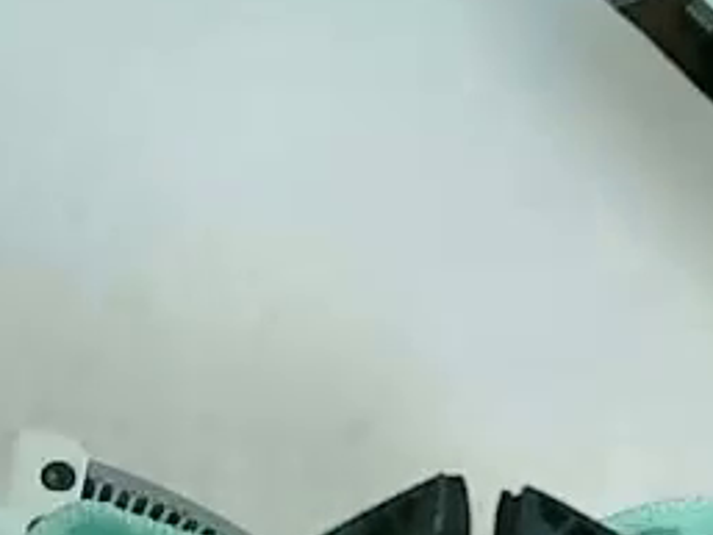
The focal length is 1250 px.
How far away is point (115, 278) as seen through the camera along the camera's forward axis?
450mm

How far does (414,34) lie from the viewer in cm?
55.9

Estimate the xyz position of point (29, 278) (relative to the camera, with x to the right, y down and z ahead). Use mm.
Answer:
(-109, 4, 443)

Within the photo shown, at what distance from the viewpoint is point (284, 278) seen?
465 millimetres

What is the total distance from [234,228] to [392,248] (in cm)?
6.0

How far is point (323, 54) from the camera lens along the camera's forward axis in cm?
53.9

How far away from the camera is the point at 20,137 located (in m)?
0.479

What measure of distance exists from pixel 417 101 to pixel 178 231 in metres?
0.125

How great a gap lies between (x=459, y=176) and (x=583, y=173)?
57 millimetres

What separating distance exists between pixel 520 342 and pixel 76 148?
0.178 metres

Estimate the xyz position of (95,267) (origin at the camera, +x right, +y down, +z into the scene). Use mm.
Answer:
(-89, 0, 452)

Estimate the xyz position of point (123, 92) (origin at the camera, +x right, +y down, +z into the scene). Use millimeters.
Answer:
(-88, -67, 502)

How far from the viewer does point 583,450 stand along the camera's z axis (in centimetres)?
44.6

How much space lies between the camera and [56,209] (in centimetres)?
46.4

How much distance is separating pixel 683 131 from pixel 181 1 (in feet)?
0.739

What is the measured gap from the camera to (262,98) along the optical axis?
51.7 centimetres

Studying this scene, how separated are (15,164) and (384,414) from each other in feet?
0.524

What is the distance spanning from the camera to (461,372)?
1.497ft
